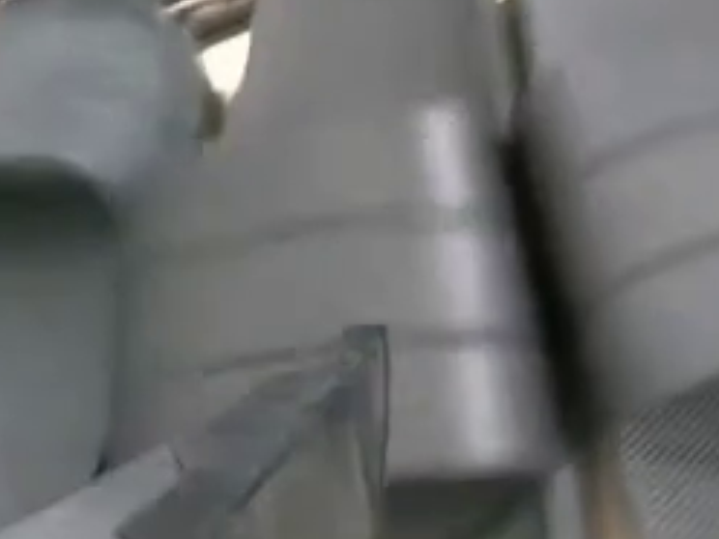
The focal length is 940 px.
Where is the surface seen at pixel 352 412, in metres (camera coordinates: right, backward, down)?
(0.000, -0.091, 0.013)

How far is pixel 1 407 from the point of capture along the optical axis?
0.783ft

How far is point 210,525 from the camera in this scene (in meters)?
0.066

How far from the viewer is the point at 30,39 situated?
0.268 m

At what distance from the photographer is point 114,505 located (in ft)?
0.230

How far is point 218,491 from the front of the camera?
0.071 metres

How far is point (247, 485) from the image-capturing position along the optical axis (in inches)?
2.81

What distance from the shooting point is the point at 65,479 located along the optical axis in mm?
227

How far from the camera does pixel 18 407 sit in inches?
9.36

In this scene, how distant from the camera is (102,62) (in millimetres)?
259

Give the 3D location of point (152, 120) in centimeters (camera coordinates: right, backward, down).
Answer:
(-5.0, -24.4, -3.7)
